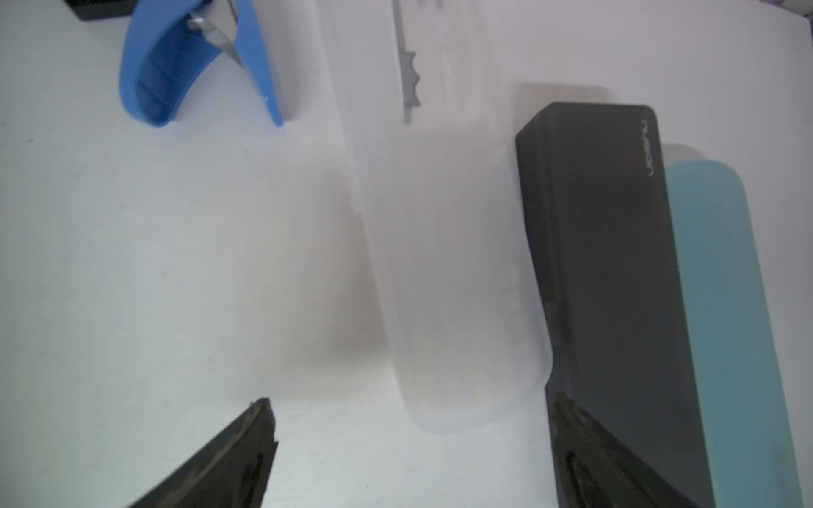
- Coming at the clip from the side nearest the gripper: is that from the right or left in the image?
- right
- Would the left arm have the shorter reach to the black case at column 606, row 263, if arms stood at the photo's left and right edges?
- no
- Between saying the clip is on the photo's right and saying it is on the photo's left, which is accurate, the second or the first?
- the second
